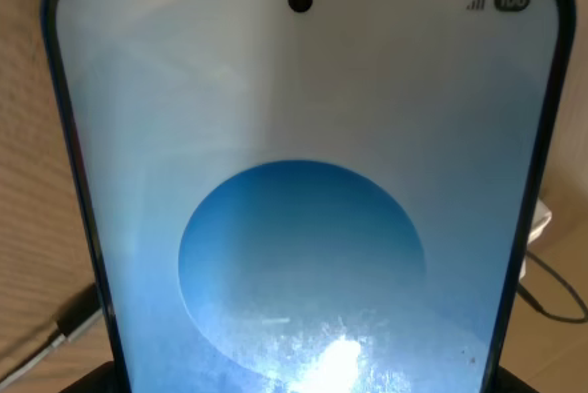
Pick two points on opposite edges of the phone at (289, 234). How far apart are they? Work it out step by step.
True size ≈ 7.7 cm
Opposite edges: (88, 234), (527, 234)
Size in pixels = 527 - 88 = 439 px
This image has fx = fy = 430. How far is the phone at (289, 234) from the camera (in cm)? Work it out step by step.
Distance from the camera = focal length * true size / size in pixels = 430 * 7.7 / 439 = 7.5 cm
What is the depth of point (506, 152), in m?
0.07
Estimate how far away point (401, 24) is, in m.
0.06
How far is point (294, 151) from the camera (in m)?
0.07
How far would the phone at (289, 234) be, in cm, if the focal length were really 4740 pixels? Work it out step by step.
Distance from the camera = focal length * true size / size in pixels = 4740 * 7.7 / 439 = 83.1 cm
